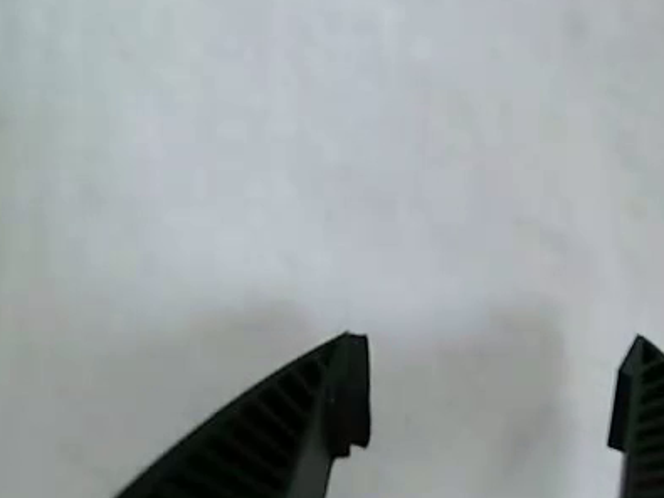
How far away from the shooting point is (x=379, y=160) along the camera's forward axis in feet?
0.48

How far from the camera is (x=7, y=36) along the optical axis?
16.3 cm

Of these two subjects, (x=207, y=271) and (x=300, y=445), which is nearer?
(x=300, y=445)

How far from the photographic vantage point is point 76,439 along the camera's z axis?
5.92 inches

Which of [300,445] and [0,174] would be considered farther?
[0,174]

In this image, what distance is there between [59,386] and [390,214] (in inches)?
2.83

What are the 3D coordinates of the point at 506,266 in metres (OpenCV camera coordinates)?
(0.032, 0.003, 0.139)

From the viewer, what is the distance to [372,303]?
14.3 cm

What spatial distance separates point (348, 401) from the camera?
0.12m

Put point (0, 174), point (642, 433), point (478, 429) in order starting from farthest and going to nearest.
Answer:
point (0, 174)
point (478, 429)
point (642, 433)

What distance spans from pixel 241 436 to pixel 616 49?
98mm

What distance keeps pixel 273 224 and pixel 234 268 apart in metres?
0.01

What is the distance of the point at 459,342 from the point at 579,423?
2.6 cm

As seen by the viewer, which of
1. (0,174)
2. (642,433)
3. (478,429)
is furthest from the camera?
(0,174)

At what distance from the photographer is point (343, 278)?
0.14 metres

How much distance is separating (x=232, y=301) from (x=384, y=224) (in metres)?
0.03

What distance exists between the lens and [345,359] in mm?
122

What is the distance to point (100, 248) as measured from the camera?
0.15 m

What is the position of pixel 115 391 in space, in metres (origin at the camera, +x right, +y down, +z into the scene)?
(-0.041, 0.027, 0.150)

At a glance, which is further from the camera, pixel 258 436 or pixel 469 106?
pixel 469 106

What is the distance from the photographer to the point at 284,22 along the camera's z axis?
0.15m

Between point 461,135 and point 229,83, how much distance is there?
0.156 feet

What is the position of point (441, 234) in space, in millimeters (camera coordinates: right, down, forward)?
(21, -3, 142)
